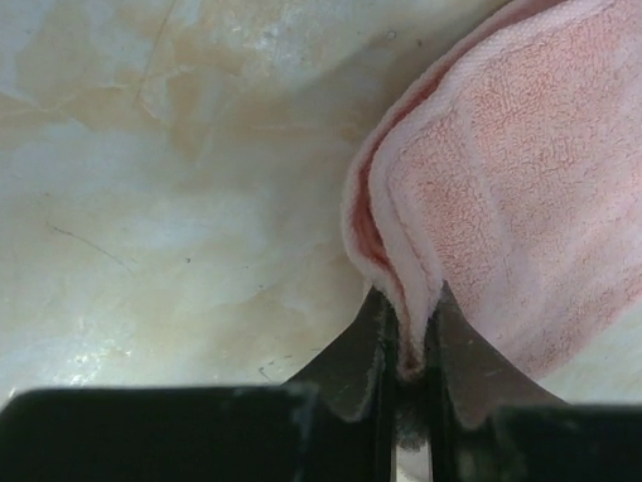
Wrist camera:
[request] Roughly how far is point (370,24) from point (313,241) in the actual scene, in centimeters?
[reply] 6.8
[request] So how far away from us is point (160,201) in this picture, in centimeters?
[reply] 14.5
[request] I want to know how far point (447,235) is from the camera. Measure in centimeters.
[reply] 17.1
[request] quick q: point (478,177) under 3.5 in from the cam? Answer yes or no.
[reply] no
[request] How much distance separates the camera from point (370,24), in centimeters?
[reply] 13.8
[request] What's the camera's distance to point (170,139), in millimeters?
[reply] 136
